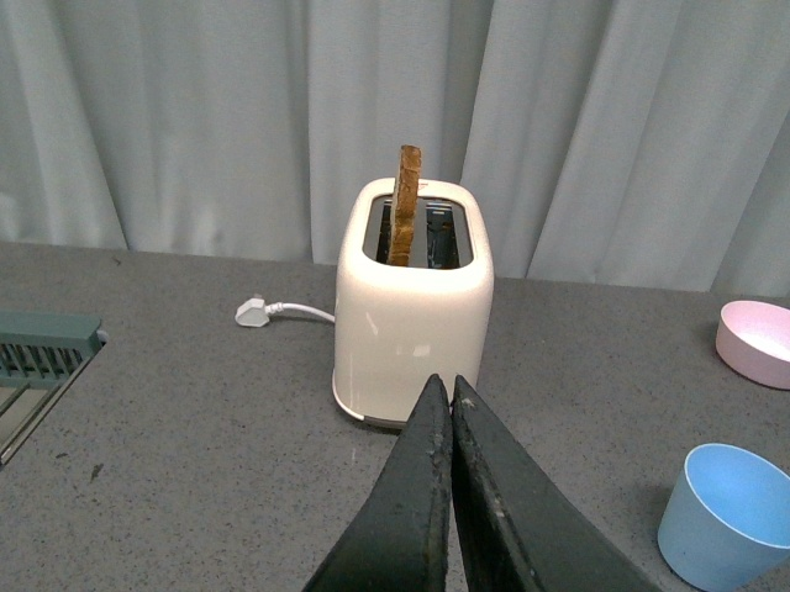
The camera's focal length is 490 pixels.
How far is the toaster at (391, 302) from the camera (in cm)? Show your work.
Physical size ≈ 12.1 cm
Opposite edges: (336, 299), (489, 308)
Size in pixels = sqrt((489 - 336)^2 + (308 - 299)^2) = 153 px
Distance = focal length * physical size / size in pixels = 490 * 12.1 / 153 = 38.8 cm
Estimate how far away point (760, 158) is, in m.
0.589
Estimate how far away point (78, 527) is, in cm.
36.1
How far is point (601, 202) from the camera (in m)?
0.618
